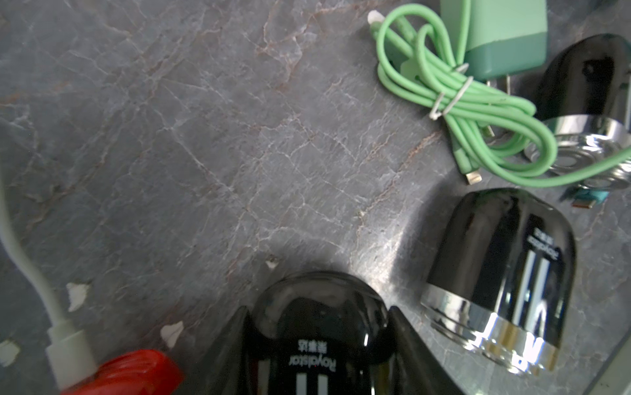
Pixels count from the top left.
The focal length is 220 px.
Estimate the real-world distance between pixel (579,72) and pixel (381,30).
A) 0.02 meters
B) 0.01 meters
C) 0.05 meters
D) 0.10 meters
D
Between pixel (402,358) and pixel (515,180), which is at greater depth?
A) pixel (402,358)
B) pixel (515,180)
B
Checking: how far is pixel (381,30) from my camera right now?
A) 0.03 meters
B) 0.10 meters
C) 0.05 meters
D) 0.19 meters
B
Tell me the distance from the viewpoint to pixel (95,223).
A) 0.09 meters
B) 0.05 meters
A
